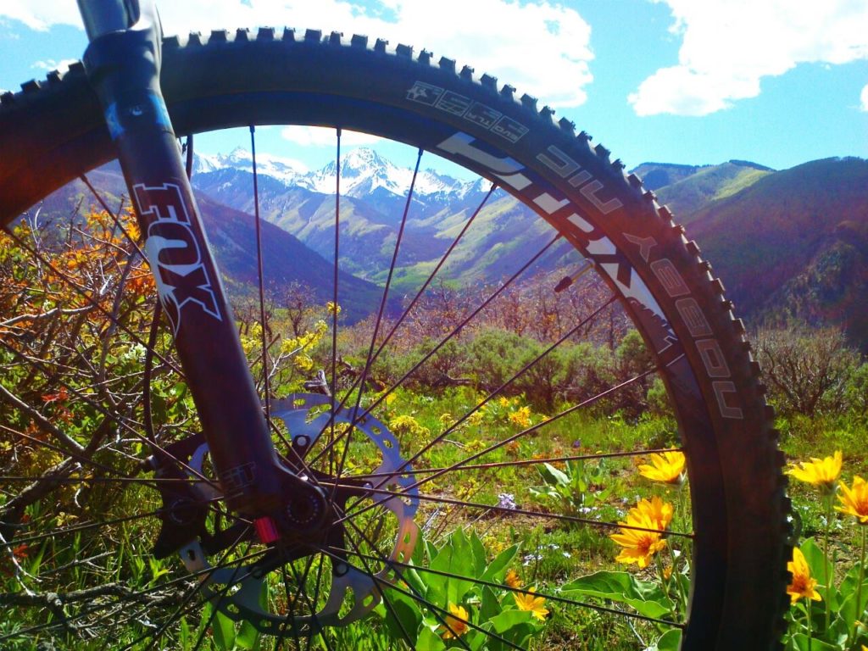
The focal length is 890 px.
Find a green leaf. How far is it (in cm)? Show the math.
Position in the image: (621, 592)
Endpoints: (564, 585), (671, 603)
Size in the image = √((671 - 564)² + (603 - 585)²) = 109 px
True size ≈ 9.4 cm
Distance = focal length × true size / size in the image = 890 × 9.4 / 109 = 76.8 cm
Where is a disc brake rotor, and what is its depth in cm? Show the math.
Position in the image: (345, 574)
Endpoints: (253, 624), (385, 426)
Size in the image = √((385 - 253)² + (624 - 426)²) = 238 px
True size ≈ 18.7 cm
Distance = focal length × true size / size in the image = 890 × 18.7 / 238 = 69.9 cm
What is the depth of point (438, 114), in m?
0.64
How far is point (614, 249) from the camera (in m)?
0.64
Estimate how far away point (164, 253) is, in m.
0.58
